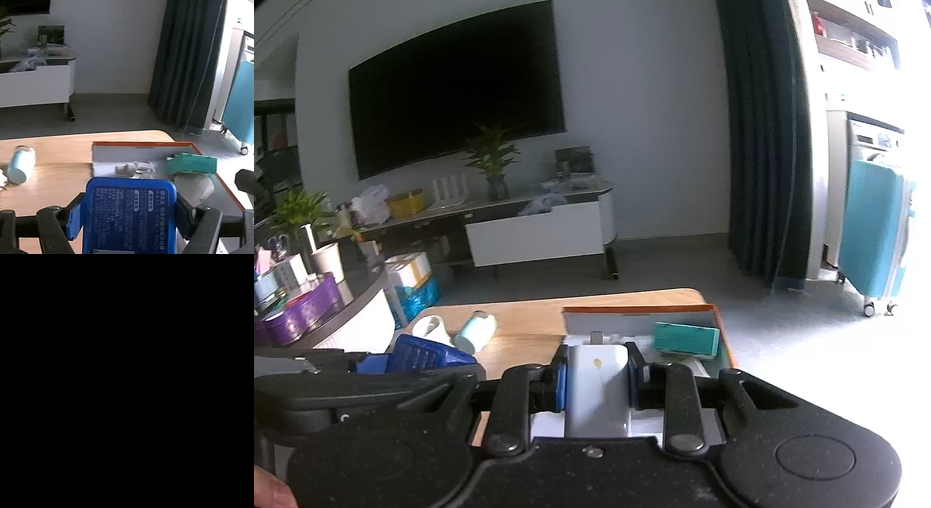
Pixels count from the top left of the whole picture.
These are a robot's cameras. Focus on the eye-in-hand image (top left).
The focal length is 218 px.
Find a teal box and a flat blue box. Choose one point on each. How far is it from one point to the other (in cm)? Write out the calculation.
Teal box: at (191, 164), depth ≈ 34.6 cm
Flat blue box: at (129, 218), depth ≈ 11.8 cm
Difference in the image plane ≈ 10.1 cm
Depth difference = 34.6 - 11.8 = 22.8 cm
Distance = √(difference in the image plane² + depth difference²) = √(10.1² + 22.8²) = 24.9 cm
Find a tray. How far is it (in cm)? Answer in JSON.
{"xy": [145, 146], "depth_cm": 44.7}
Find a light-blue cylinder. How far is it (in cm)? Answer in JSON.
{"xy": [20, 164], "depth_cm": 34.0}
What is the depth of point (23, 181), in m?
0.349
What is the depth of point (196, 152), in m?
0.455
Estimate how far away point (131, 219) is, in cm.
11.8
